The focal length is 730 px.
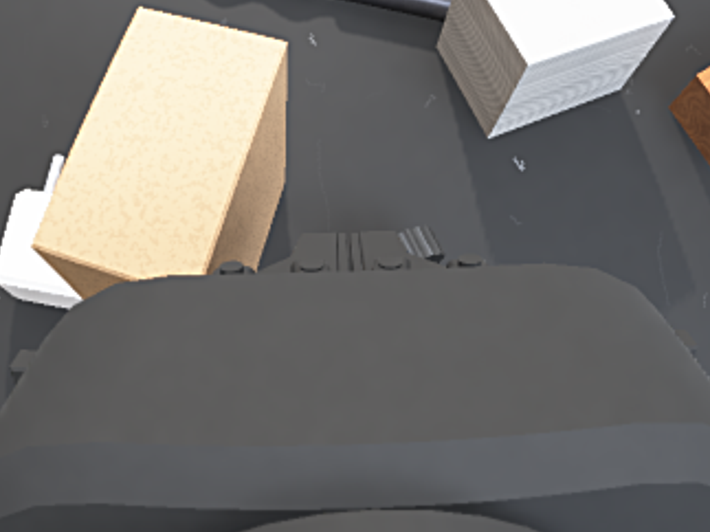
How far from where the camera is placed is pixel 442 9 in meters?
0.271

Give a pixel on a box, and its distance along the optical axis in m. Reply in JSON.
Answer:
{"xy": [172, 157], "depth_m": 0.159}

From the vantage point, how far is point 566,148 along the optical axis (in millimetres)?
269

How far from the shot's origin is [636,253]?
0.259 m

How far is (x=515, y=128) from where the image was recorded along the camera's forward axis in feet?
0.884

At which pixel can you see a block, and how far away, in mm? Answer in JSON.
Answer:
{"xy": [548, 27], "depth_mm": 222}

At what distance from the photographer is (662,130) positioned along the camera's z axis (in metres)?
0.276

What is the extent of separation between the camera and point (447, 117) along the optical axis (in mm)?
268

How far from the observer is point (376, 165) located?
0.259 m

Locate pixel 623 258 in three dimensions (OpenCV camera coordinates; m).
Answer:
(0.099, -0.001, 0.258)

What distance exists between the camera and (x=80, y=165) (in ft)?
0.512
